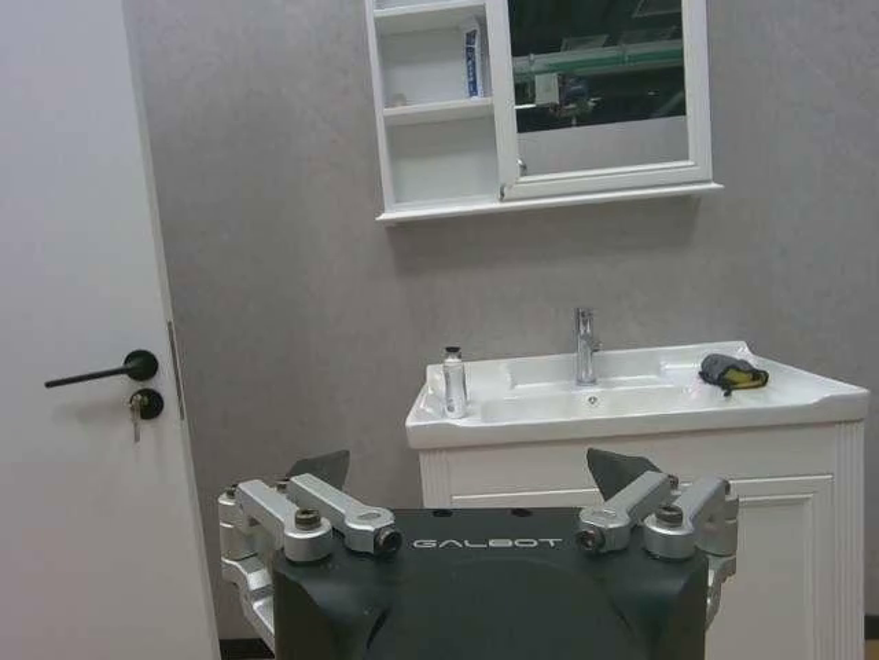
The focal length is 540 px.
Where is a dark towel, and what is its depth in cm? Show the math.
Location: (731, 373)
Edge pixels: (701, 367), (764, 386)
Span in pixels = sqrt((764 - 701)**2 + (386 - 367)**2) = 66 px
True span ~ 14.0 cm
Distance = focal length * true span / span in pixels = 540 * 14.0 / 66 = 114.5 cm
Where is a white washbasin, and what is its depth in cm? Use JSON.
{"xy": [646, 399], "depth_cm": 124.7}
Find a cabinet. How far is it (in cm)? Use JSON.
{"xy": [441, 136], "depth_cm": 134.8}
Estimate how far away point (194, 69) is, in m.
1.37
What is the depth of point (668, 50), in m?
1.20
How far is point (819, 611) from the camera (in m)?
0.98
